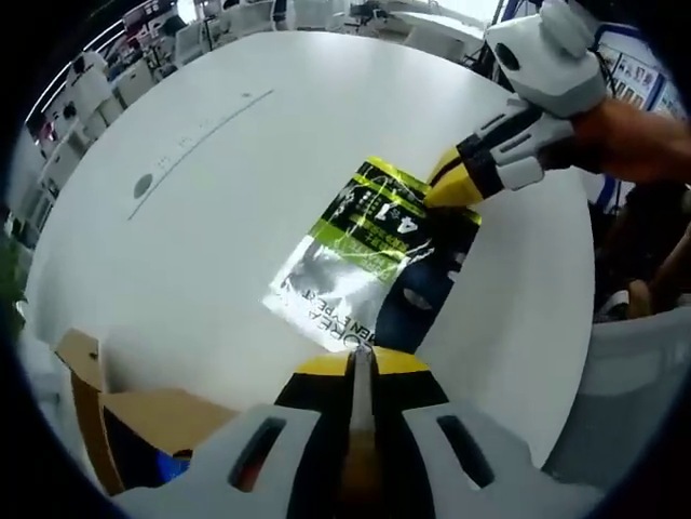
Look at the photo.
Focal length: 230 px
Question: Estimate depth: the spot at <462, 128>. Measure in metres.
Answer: It's about 0.27 metres away.

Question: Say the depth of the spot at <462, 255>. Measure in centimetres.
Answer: It's about 18 centimetres away.

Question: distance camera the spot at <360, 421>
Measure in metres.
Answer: 0.13 metres or so.

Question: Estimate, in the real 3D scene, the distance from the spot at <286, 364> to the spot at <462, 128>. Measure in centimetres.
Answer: They're about 35 centimetres apart.

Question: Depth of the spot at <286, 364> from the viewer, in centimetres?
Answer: Roughly 14 centimetres.

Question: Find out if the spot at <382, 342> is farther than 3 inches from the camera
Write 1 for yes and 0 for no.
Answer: 1

